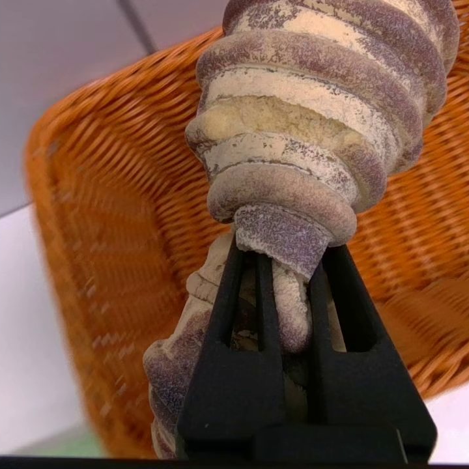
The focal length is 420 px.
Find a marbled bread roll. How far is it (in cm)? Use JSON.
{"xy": [323, 72], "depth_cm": 9.2}
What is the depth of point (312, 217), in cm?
9.1
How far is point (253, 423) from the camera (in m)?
0.062
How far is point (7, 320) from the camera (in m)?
0.299
